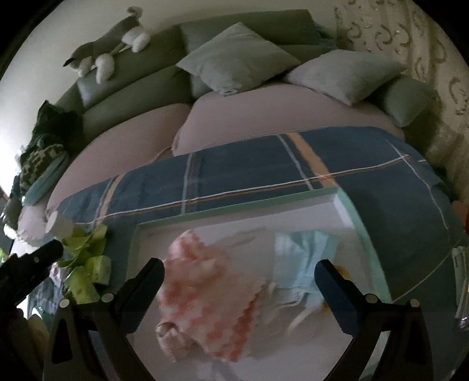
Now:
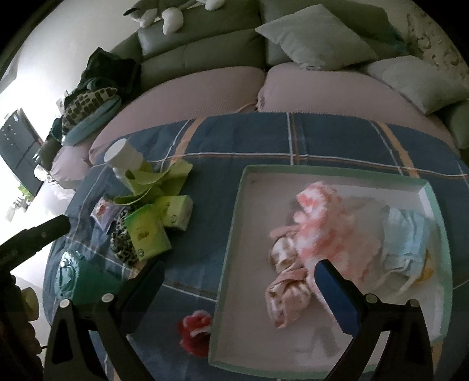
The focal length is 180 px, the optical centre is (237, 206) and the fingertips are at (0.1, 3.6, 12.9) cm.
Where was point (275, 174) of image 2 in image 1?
[164, 227]
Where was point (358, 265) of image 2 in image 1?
[235, 305]
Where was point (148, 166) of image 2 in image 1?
[80, 230]
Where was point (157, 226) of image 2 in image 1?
[86, 284]
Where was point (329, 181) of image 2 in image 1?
[213, 222]
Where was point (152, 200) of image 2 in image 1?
[83, 261]
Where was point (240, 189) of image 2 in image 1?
[132, 247]
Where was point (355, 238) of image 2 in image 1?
[227, 280]
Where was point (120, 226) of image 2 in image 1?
[65, 285]
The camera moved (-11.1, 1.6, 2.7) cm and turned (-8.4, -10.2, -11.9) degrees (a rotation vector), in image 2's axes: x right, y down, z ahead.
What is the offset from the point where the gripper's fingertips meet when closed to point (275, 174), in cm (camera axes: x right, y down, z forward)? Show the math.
Match in image 1: (164, 227)
Lens distortion: too large to triangulate
Depth by eye ≈ 22.7 cm
Right of the camera = (x - centre x) · depth / focal length = (275 - 237) · 22.7 / 180 = 4.8 cm
Down from the camera = (y - centre y) · depth / focal length = (174 - 206) · 22.7 / 180 = -4.0 cm
From the fingertips = (right, down, depth) - fingertips = (4.8, -4.0, 22.7) - (0.1, 3.6, 12.9) = (4.7, -7.6, 9.8) cm
Between the fingers? no
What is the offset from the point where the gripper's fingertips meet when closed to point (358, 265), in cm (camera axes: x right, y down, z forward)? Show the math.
Match in image 1: (235, 305)
Lens distortion: too large to triangulate
Depth by eye ≈ 14.2 cm
Right of the camera ≈ 11.9 cm
Down from the camera ≈ 5.9 cm
From the fingertips = (right, down, depth) - fingertips = (11.9, 5.9, 14.2) - (0.1, 3.6, 12.9) = (11.8, 2.3, 1.3) cm
Between the fingers? no
